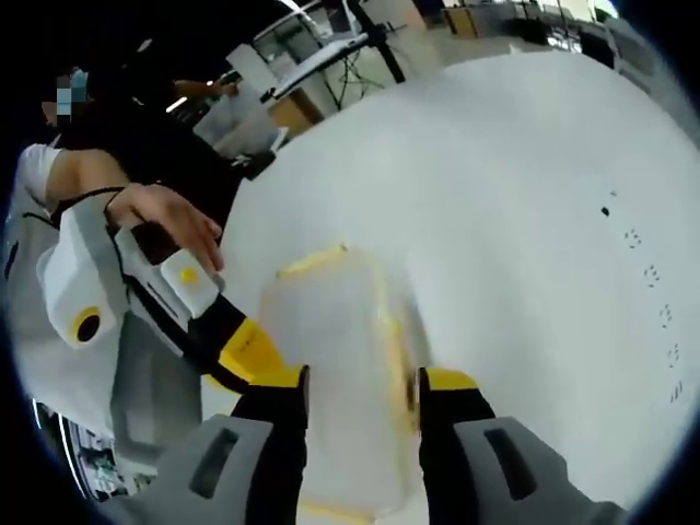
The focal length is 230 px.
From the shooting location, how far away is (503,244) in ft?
0.55

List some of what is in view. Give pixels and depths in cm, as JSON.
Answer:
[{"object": "container", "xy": [334, 361], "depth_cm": 19.6}]

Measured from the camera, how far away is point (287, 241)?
0.31m

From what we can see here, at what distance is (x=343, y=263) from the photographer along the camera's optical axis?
0.788 feet

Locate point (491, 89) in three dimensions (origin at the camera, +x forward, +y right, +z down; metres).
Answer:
(0.264, 0.229, -0.309)

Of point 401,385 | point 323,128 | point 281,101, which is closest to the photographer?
point 401,385

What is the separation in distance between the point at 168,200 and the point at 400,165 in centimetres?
25.2

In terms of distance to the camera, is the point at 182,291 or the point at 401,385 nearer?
the point at 182,291

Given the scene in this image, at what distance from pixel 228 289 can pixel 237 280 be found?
0.03 meters

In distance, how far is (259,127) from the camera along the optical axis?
2.651ft

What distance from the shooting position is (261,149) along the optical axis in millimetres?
864

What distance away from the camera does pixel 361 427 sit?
0.514 ft

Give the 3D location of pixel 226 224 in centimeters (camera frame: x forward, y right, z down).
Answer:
(46.6, -30.4, -9.7)

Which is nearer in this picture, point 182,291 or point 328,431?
point 182,291

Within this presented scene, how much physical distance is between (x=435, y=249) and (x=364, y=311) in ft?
0.27

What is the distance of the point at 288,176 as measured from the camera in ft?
1.34

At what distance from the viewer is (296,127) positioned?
150.7 cm

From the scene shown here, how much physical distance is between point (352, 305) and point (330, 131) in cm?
38.6
